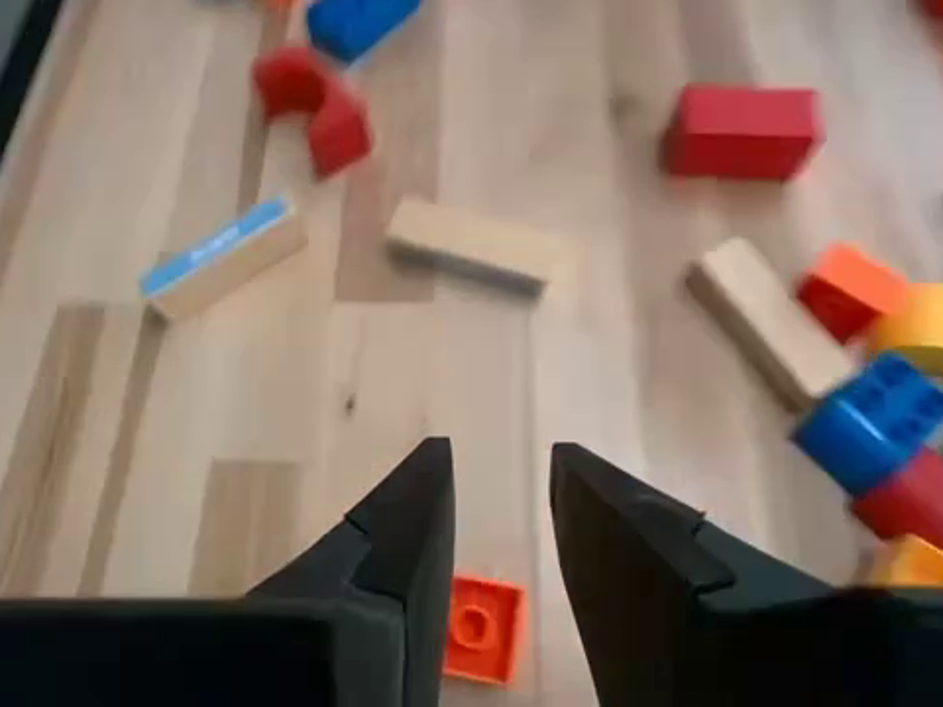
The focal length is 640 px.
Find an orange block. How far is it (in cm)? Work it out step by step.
Position in the image: (851, 291)
Opposite edges: (820, 259), (877, 316)
Size in pixels = √((877 − 820)² + (316 − 259)²) = 81 px
True size ≈ 3.0 cm
Depth = focal length × true size / size in pixels = 640 × 3.0 / 81 = 23.7 cm
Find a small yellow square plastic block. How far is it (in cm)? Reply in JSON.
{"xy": [926, 330], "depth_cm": 24.9}
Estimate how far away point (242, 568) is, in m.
0.245
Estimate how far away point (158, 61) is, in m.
0.359
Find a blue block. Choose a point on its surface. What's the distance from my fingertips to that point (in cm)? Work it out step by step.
Where the fingertips would meet: at (504, 465), depth ≈ 10.9 cm
Blue block: at (863, 433), depth ≈ 23.6 cm
Forward = object depth − fingertip depth = 23.6 − 10.9 = 12.7 cm
Right of the fingertips ≈ 14.7 cm
Down from the fingertips ≈ 1.0 cm
Straight-line distance = √(forward² + right² + down²) = √(12.7² + 14.7² + 1.0²) = 19.5 cm
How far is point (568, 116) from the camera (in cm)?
32.7
